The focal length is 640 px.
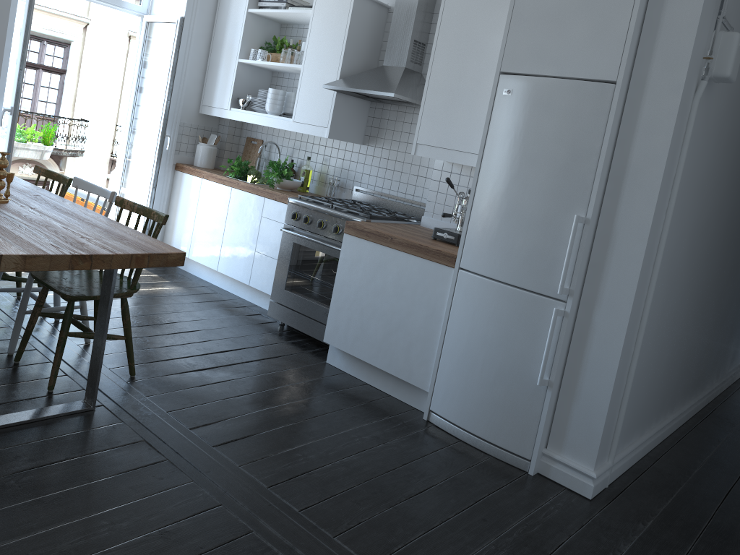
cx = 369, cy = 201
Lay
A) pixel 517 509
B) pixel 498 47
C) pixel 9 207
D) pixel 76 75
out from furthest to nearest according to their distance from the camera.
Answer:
pixel 76 75 > pixel 498 47 > pixel 9 207 > pixel 517 509

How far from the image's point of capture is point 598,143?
2.80 m

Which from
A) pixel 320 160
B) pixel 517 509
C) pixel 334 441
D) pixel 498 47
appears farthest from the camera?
pixel 320 160

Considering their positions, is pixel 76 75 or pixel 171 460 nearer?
pixel 171 460

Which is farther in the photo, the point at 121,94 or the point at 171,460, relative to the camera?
the point at 121,94

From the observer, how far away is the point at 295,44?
17.5 ft

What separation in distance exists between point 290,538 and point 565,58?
2.27m

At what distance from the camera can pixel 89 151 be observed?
43.6ft

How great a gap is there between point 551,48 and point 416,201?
67.2 inches

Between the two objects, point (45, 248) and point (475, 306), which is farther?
point (475, 306)

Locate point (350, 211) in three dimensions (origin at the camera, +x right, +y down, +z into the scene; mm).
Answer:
(-133, 65, 4274)

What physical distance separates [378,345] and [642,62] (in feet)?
6.42

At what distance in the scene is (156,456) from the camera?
246cm

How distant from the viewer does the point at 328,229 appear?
406 cm

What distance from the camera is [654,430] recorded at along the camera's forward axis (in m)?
3.46

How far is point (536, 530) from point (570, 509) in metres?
0.29

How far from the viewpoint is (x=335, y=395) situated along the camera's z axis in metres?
3.37

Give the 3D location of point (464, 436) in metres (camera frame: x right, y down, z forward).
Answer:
(0.46, 1.15, 3.12)

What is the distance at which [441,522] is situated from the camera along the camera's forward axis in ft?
7.85

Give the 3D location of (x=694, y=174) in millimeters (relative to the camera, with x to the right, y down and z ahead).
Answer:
(1562, -131, 3068)

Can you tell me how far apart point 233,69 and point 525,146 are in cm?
302

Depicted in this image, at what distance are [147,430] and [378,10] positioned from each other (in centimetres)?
322

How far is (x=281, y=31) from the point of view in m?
5.45
